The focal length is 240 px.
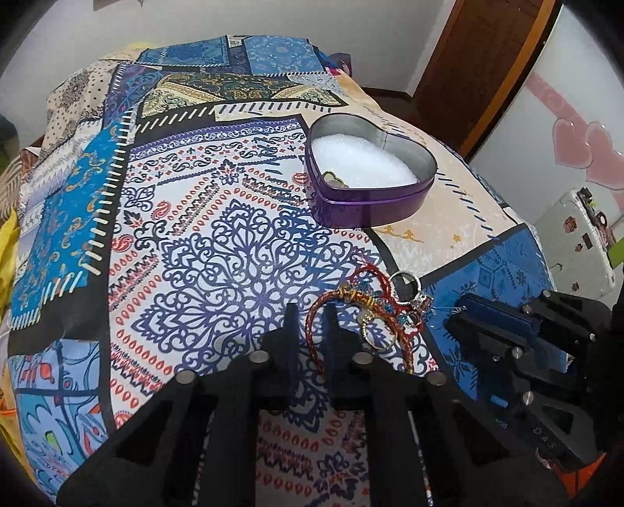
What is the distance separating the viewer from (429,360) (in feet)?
0.369

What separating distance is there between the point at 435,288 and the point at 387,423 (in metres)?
0.104

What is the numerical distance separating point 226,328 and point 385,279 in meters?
0.093

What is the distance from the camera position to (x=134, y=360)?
0.265 ft

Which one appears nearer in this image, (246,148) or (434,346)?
(434,346)

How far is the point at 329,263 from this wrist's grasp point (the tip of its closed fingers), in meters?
0.031

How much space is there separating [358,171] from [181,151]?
0.145m

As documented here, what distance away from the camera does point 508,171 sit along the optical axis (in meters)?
0.788

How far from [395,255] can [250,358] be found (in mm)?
105

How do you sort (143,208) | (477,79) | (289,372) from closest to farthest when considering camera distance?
1. (289,372)
2. (143,208)
3. (477,79)

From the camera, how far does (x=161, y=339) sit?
96 millimetres

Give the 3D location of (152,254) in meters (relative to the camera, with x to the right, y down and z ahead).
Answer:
(-0.097, 0.002, 0.123)

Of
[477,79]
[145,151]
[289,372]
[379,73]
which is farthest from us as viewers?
[379,73]

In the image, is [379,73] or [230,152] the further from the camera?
[379,73]

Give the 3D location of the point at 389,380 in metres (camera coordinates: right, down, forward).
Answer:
(0.025, 0.041, 0.066)

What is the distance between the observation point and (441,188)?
0.185m

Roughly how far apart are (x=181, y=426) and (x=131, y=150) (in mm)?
220

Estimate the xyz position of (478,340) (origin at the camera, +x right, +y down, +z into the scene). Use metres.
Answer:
(0.093, 0.050, 0.103)

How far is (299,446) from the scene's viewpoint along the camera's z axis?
8.1 centimetres

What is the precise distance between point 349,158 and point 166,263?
0.474ft

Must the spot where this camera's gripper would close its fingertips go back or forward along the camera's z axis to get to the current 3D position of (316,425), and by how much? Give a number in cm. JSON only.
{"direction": "back", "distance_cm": 4.0}

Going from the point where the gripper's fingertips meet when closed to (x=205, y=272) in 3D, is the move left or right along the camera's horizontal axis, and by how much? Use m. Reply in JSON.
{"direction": "left", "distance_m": 0.060}

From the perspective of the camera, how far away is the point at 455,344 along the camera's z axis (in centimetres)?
11.8

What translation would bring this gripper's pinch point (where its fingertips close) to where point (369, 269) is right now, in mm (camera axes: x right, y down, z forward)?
(34, -24, 8)

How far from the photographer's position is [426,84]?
149.3cm

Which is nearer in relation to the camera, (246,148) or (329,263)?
(329,263)

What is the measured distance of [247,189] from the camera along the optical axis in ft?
0.541
